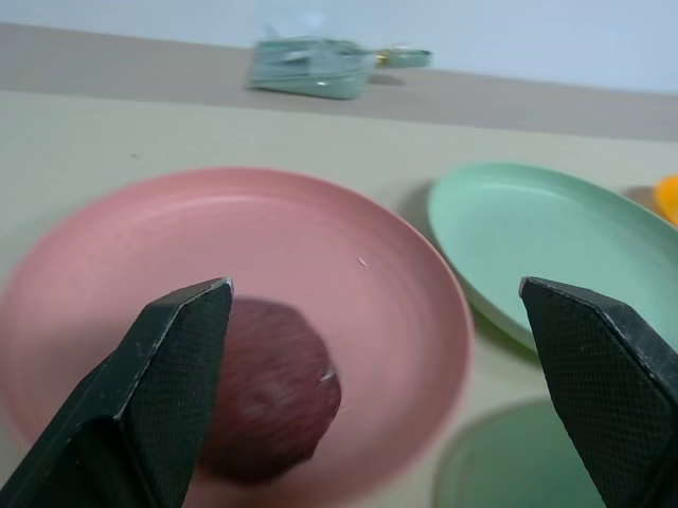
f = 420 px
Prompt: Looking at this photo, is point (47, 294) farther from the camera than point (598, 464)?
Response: yes

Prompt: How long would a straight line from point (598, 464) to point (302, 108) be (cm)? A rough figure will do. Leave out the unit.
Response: 39

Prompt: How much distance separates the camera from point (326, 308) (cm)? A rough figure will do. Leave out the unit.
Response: 21

